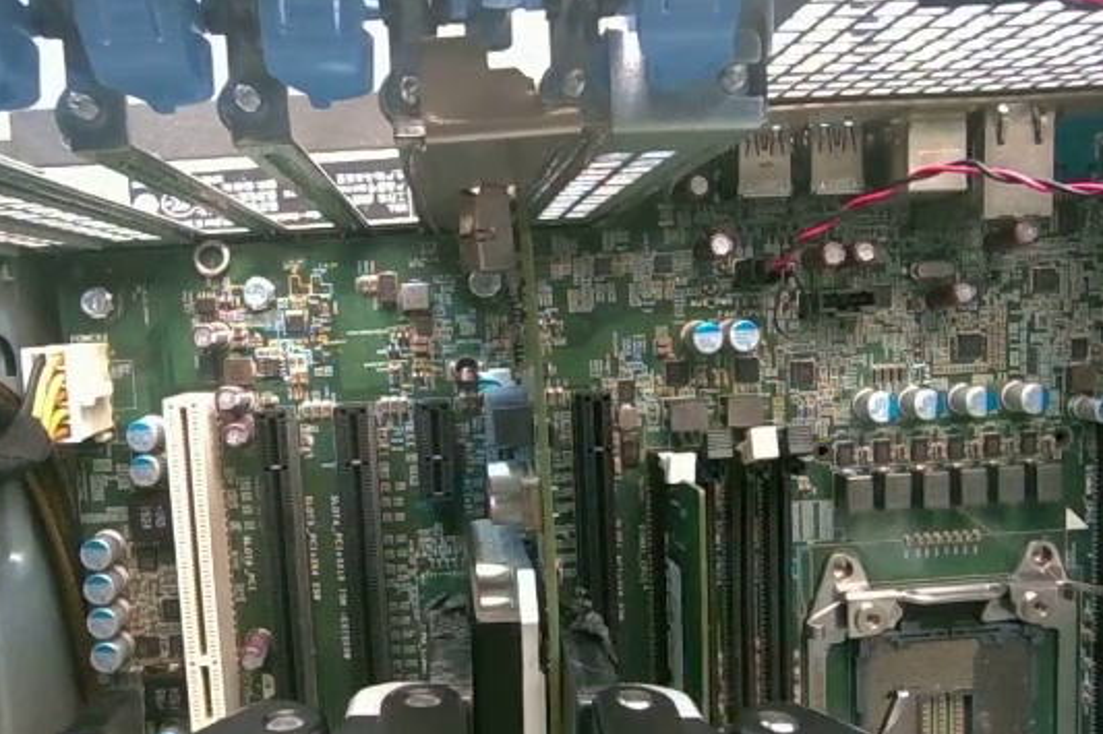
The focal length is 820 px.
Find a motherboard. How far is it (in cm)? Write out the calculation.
Position in the image: (781, 484)
Edge pixels: (118, 425), (1095, 510)
Size in pixels = sqrt((1095 - 118)**2 + (510 - 425)**2) = 981 px
Real size ~ 26.5 cm
Depth = focal length * real size / size in pixels = 820 * 26.5 / 981 = 22.2 cm
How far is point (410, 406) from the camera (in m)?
0.214
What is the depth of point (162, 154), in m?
0.110
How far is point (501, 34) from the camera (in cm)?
10.1
